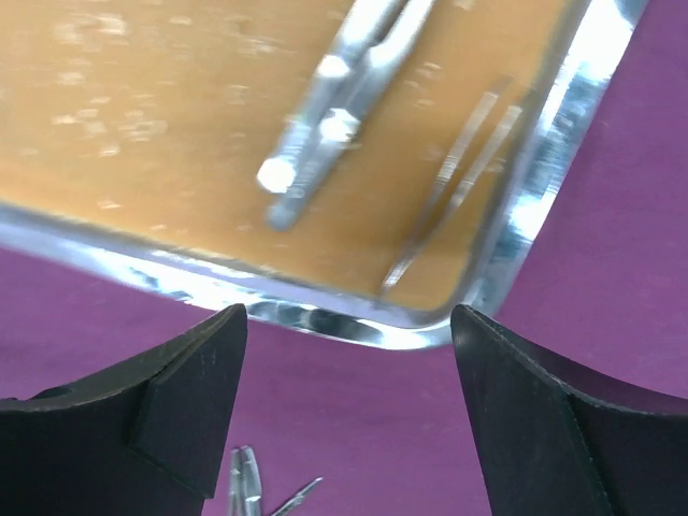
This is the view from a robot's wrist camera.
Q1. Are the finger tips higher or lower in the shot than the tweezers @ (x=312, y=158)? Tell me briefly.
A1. In the shot, the finger tips appear lower than the tweezers @ (x=312, y=158).

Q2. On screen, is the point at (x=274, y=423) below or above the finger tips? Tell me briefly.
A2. In the image, the point at (x=274, y=423) is below the finger tips.

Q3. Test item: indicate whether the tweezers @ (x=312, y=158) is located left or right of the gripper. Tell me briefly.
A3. Left, judging by the image.

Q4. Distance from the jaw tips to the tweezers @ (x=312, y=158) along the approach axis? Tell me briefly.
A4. It's 5.3 centimetres.

